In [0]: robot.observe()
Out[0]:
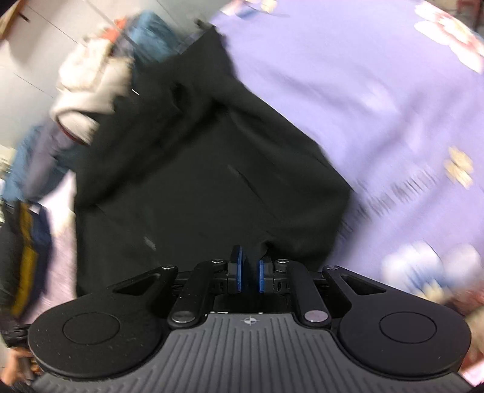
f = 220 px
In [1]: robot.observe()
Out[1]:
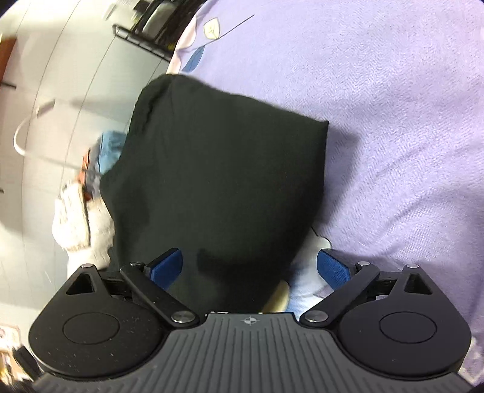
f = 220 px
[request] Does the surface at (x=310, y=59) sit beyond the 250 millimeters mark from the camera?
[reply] no
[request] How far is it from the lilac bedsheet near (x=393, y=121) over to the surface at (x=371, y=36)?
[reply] 59 millimeters
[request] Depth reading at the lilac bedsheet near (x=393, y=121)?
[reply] 99 millimeters
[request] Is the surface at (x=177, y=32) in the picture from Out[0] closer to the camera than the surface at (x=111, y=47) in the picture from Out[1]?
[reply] no
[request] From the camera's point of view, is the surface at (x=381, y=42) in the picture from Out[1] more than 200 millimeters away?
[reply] no
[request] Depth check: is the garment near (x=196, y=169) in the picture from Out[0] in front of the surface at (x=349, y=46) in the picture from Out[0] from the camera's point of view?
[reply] no
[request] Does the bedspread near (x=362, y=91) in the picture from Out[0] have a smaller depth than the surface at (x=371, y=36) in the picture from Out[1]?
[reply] no
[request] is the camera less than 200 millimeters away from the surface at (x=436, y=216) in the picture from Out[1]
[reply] yes
